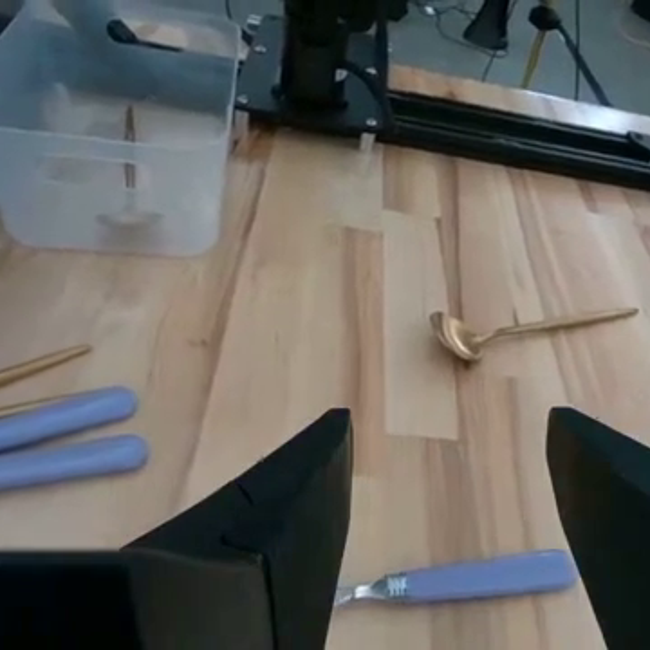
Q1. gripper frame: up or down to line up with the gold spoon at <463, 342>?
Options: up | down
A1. down

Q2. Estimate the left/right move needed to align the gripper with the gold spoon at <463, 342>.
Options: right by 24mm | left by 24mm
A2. right by 24mm

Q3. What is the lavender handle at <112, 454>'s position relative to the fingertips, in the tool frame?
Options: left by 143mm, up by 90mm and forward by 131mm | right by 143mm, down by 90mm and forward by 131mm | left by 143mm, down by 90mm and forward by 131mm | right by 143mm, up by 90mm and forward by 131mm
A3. left by 143mm, down by 90mm and forward by 131mm

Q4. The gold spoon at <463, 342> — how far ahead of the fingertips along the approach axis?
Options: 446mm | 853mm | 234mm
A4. 234mm

